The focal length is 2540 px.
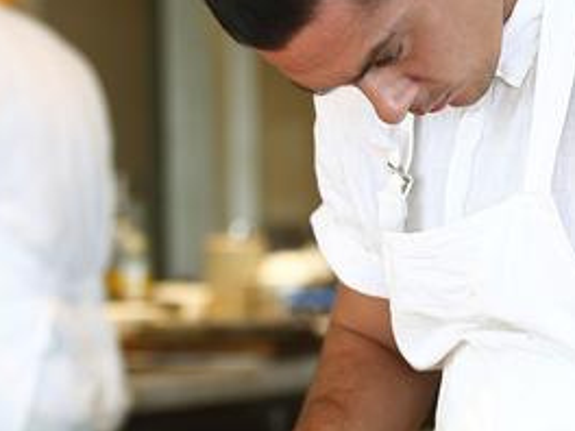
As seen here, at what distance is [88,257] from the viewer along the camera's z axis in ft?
17.2

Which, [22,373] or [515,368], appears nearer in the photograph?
[515,368]

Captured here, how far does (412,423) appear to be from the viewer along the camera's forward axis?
2.80m

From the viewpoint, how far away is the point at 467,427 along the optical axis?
8.35ft

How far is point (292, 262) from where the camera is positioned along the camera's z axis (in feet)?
24.8

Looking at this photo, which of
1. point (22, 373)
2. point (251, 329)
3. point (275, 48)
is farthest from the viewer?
point (251, 329)

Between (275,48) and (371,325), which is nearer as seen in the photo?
(275,48)

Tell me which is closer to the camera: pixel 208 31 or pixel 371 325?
pixel 371 325

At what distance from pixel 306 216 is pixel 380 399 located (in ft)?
22.0

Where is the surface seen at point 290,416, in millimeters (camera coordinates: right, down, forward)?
(8, 480, 6058)

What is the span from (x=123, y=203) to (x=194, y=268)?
208cm

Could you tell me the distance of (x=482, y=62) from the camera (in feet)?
7.79

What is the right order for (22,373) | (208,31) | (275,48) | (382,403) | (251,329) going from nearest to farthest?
(275,48)
(382,403)
(22,373)
(251,329)
(208,31)

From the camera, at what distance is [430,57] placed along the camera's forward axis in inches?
91.8

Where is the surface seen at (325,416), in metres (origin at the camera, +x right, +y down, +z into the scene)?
(0.04, 0.21, 2.69)

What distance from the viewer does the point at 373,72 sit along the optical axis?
2.32 metres

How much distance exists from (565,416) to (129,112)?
7.26 m

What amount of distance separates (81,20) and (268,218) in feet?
3.33

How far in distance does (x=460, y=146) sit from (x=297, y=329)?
3728 mm

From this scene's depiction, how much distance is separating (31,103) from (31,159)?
11 cm

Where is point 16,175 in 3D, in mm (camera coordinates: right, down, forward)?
(-535, -79, 5033)

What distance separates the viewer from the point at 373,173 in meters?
2.61

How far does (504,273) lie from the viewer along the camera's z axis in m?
2.44
